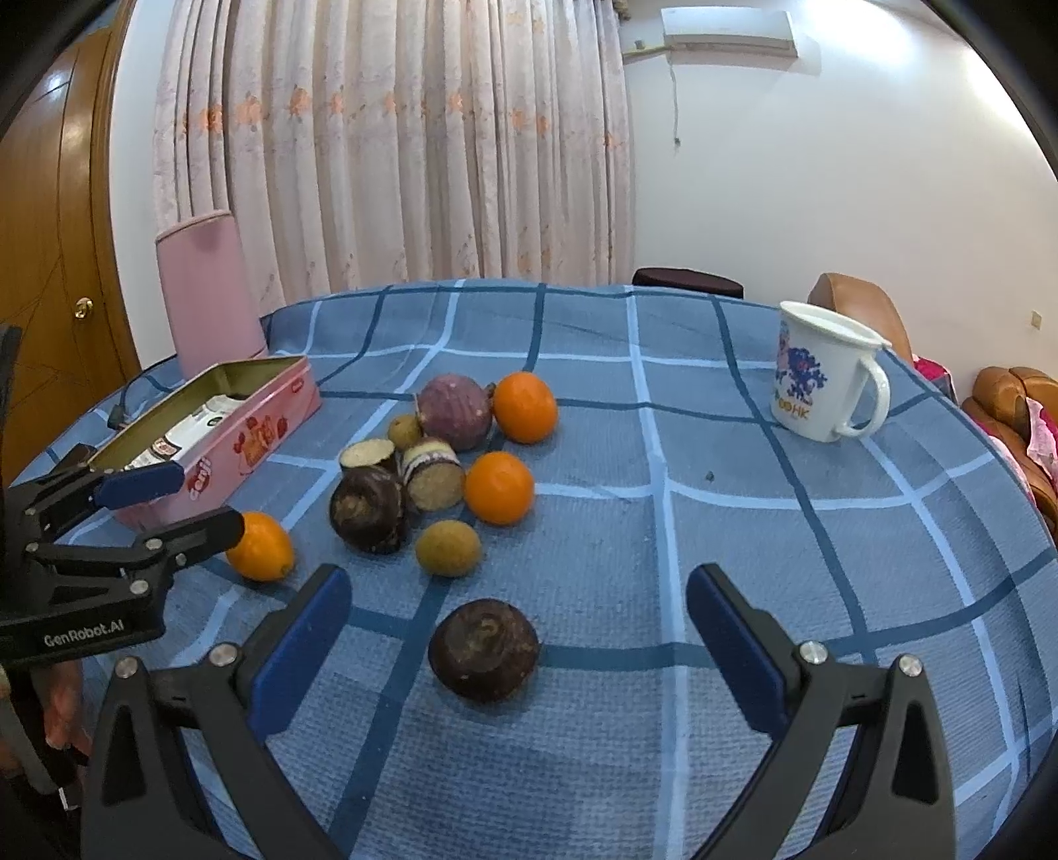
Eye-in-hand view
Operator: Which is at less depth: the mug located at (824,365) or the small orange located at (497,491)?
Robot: small orange
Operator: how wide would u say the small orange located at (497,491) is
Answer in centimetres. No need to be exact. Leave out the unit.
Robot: 4
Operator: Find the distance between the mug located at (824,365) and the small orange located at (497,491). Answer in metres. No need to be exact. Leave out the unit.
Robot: 0.25
